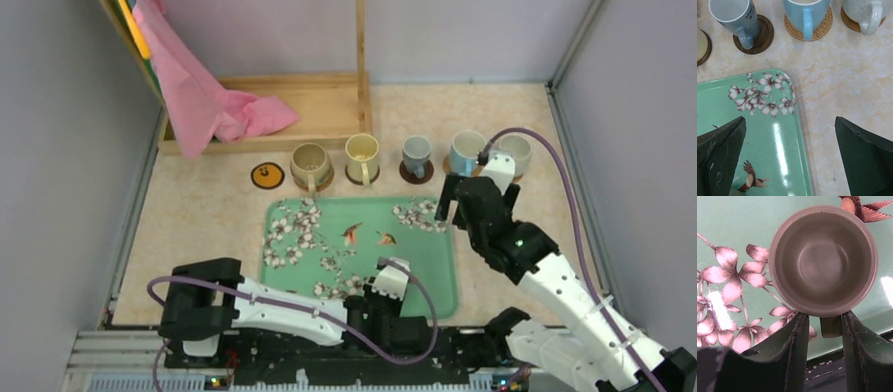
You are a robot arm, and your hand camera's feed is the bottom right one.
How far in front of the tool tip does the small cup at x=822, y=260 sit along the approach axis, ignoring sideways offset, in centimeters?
2.0
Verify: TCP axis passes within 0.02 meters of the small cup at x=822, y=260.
nope
